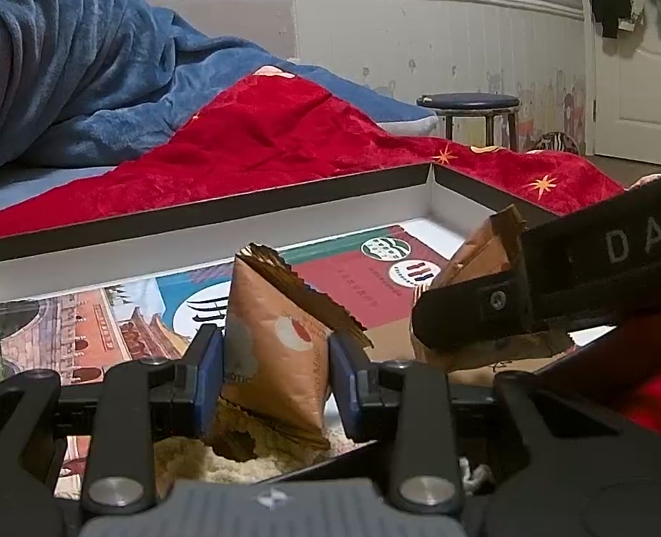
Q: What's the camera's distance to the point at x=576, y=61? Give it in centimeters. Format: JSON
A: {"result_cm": 244.5}
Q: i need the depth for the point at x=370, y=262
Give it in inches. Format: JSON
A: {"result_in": 11.9}
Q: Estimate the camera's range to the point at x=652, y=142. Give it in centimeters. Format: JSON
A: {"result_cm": 238.5}
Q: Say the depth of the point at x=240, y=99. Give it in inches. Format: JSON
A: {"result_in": 23.2}
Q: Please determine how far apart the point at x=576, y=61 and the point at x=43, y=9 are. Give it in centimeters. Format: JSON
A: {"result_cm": 267.0}
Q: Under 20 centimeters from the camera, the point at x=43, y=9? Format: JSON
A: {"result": false}
